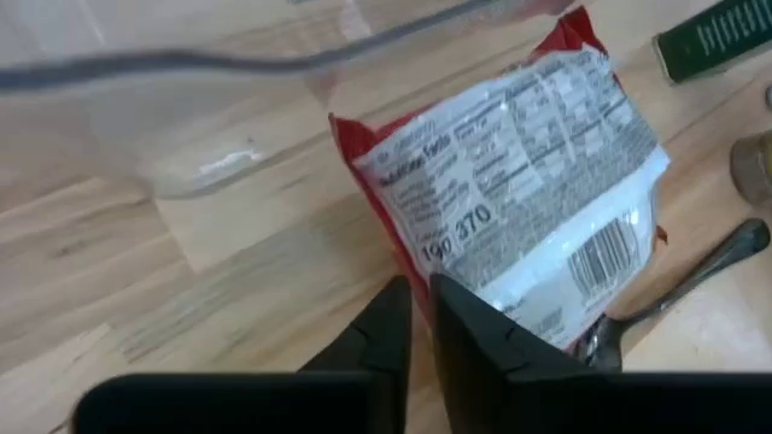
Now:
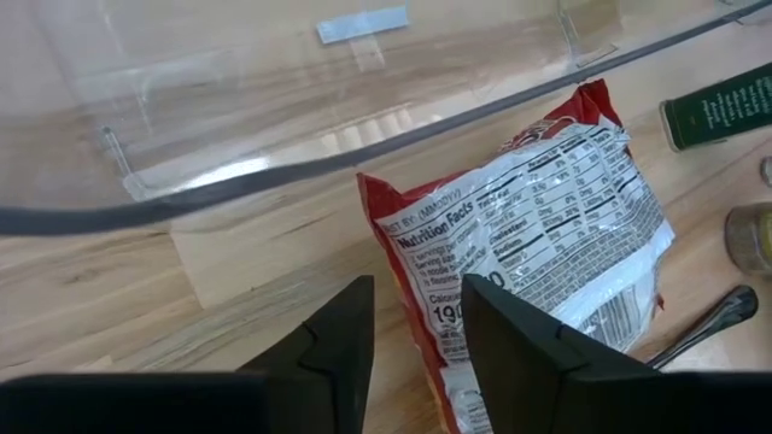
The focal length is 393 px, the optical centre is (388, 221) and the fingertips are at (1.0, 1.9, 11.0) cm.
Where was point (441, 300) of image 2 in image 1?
[426, 238]
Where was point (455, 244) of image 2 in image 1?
[435, 177]
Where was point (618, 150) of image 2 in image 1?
[601, 74]
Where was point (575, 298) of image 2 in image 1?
[567, 227]
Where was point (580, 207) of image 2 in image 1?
[565, 134]
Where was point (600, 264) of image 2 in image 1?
[590, 191]
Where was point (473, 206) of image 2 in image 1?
[450, 138]
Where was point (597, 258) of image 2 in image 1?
[587, 185]
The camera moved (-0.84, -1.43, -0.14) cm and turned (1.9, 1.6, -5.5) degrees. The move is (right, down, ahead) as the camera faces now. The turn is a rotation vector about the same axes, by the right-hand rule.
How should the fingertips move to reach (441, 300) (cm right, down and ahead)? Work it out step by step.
Same point in image 1: (426, 238)
Lens distortion: small
Corrected for the turn = (426, 238) rotated by (-1.9, -1.6, 5.5) degrees = (413, 254)
Parallax in y = 254 - 300 = -46 px
Pixels from centre = 254 - 221 = 33 px
Depth = (focal length * move down - pixels from centre * move ahead) / parallax = (393 * (-1.43) - 33 * (-0.14)) / (-46) = (-561.99 - (-4.62)) / (-46) = -557.37 / (-46) = 12.1 cm
Right of the camera = (x - centre x) * depth / focal length = (441 - 388) * 12.1 / 393 = 1.6 cm
Down from the camera = (y - centre y) * depth / focal length = (300 - 221) * 12.1 / 393 = 2.4 cm
From the fingertips = (right, down, depth) - fingertips = (1.6, 2.4, 12.1) - (1.0, 1.9, 11.0) = (0.6, 0.5, 1.1) cm
Would the fingertips close on that exact spot? maybe
